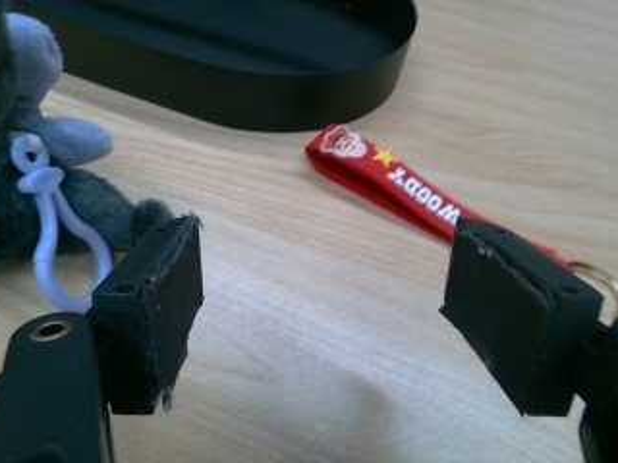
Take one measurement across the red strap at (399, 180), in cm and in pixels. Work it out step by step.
Physical span ~ 1.8 cm
Edges: (385, 207), (407, 166)
Span in the image = sqrt((407 - 385)**2 + (207 - 166)**2) = 47 px
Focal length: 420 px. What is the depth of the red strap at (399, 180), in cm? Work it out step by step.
Depth = focal length * physical span / span in the image = 420 * 1.8 / 47 = 16.1 cm
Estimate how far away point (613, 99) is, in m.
0.243
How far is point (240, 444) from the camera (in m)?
0.110
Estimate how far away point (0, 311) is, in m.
0.126
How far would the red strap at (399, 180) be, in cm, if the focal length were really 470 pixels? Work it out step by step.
Depth = focal length * physical span / span in the image = 470 * 1.8 / 47 = 18.0 cm
